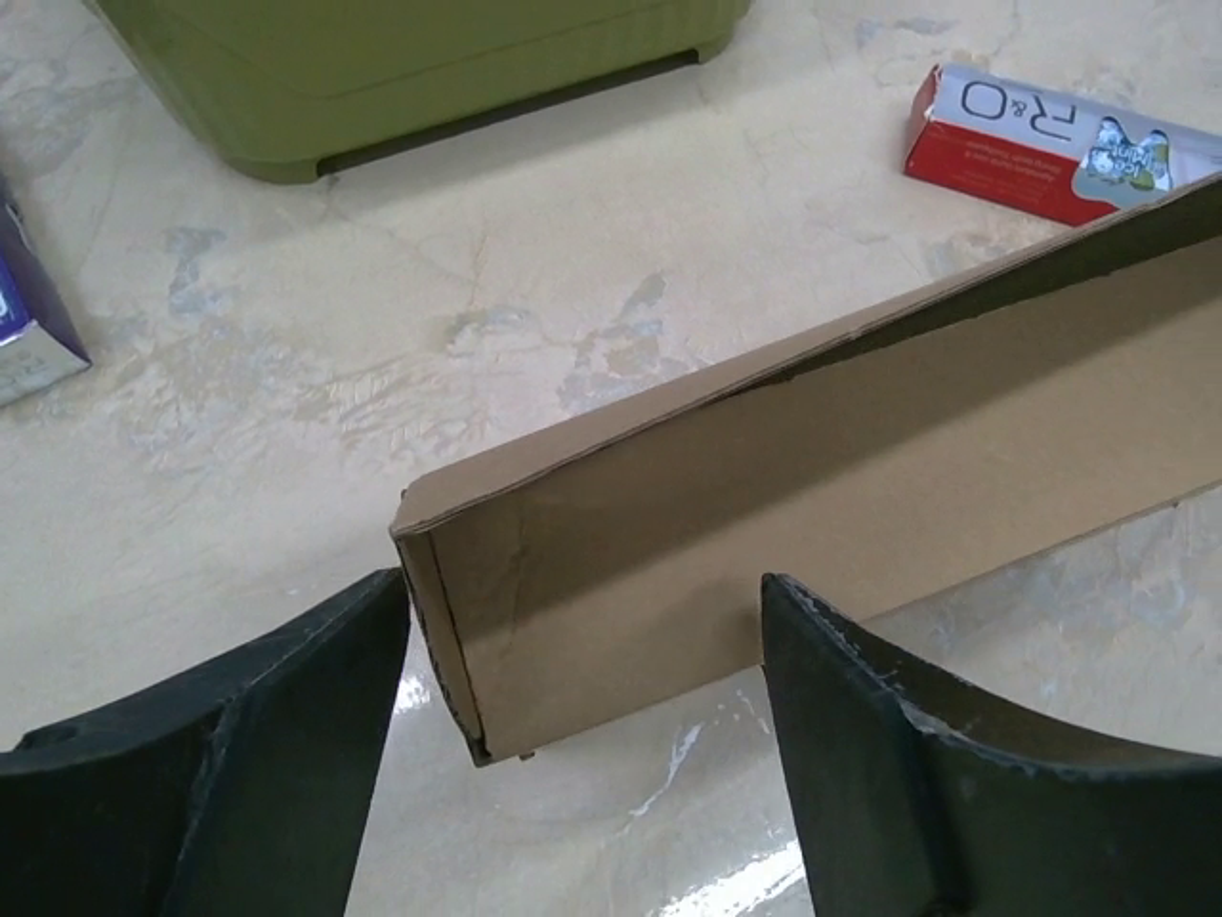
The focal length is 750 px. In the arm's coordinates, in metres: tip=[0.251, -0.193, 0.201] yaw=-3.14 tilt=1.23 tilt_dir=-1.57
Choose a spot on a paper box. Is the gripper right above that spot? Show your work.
Paper box: pixel (909, 447)
Where the gripper would land: (583, 610)
Offset right in the image ≈ 0.079 m
Offset up in the image ≈ 0.039 m
Image right, in the arm's axes = (cos(yaw), sin(yaw)) = (cos(-3.14), sin(-3.14)) = (-1.000, -0.002)
Image up, in the arm's axes = (-sin(yaw), cos(yaw)) = (0.002, -1.000)
Move = offset right × image right + offset up × image up = 0.079 × (-1.000, -0.002) + 0.039 × (0.002, -1.000) = (-0.079, -0.039) m
Goal = tip + move = (0.251, -0.193) + (-0.079, -0.039) = (0.172, -0.232) m
Length of the move = √((-0.079)² + (-0.039)²) = 0.088 m
Lined up (within 0.02 m)? 0.088 ≥ 0.02, so no
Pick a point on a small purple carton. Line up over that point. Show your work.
Small purple carton: pixel (41, 342)
Where the gripper would land: (583, 610)
Offset right in the image ≈ -0.252 m
Offset up in the image ≈ 0.144 m
Image right, in the arm's axes = (cos(yaw), sin(yaw)) = (cos(-3.14), sin(-3.14)) = (-1.000, -0.002)
Image up, in the arm's axes = (-sin(yaw), cos(yaw)) = (0.002, -1.000)
Move = offset right × image right + offset up × image up = -0.252 × (-1.000, -0.002) + 0.144 × (0.002, -1.000) = (0.252, -0.143) m
Goal = tip + move = (0.251, -0.193) + (0.252, -0.143) = (0.503, -0.336) m
Length of the move = √(0.252² + (-0.143)²) = 0.290 m
Lined up already (within 0.02 m)? 0.290 ≥ 0.02, so no
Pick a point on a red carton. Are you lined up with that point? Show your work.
Red carton: pixel (1062, 157)
Where the gripper would land: (583, 610)
Offset right in the image ≈ 0.245 m
Offset up in the image ≈ 0.265 m
Image right, in the arm's axes = (cos(yaw), sin(yaw)) = (cos(-3.14), sin(-3.14)) = (-1.000, -0.002)
Image up, in the arm's axes = (-sin(yaw), cos(yaw)) = (0.002, -1.000)
Move = offset right × image right + offset up × image up = 0.245 × (-1.000, -0.002) + 0.265 × (0.002, -1.000) = (-0.244, -0.265) m
Goal = tip + move = (0.251, -0.193) + (-0.244, -0.265) = (0.007, -0.458) m
Length of the move = √((-0.244)² + (-0.265)²) = 0.360 m
Lined up (within 0.02 m)? 0.360 ≥ 0.02, so no
